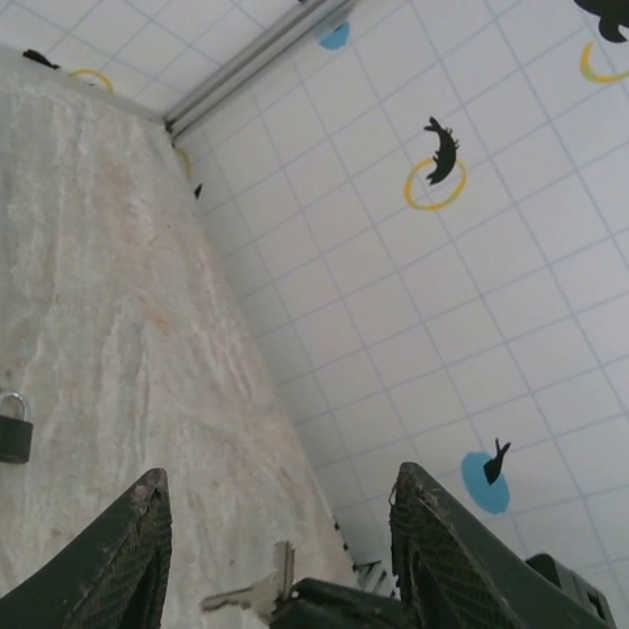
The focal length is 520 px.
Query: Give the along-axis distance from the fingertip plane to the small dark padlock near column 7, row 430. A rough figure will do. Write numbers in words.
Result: twenty centimetres
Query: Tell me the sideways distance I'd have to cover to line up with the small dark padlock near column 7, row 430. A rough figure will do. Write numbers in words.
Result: left by nineteen centimetres
